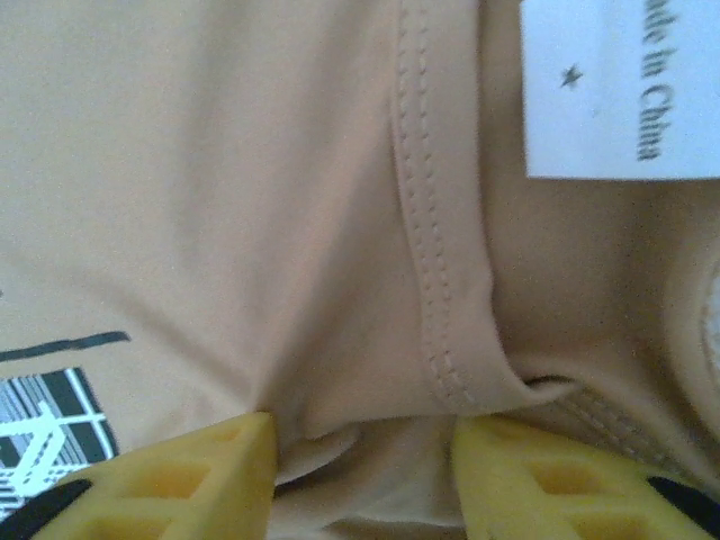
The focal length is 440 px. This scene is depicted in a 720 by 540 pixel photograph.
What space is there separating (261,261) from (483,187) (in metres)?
0.049

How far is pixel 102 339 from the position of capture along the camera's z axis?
0.119 meters

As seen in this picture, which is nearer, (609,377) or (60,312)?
(609,377)

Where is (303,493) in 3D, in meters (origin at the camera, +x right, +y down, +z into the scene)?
(-0.014, 0.053, 0.103)

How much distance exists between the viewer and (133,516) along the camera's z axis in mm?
58

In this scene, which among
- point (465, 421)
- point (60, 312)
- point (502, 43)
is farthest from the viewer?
point (60, 312)

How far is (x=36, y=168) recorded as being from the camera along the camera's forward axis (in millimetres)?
106

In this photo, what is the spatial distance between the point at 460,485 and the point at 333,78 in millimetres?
80

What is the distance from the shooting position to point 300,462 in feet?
0.317

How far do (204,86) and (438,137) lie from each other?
50 millimetres

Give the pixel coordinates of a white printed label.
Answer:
(619, 91)

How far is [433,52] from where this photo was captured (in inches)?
2.63

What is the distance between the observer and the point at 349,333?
8.7cm

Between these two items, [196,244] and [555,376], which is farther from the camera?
[196,244]

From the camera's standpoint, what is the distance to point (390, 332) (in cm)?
8.4

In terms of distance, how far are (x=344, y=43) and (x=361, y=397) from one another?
2.54 inches

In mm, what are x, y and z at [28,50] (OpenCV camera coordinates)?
(-73, -47, 94)

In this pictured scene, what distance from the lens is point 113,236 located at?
0.108 meters
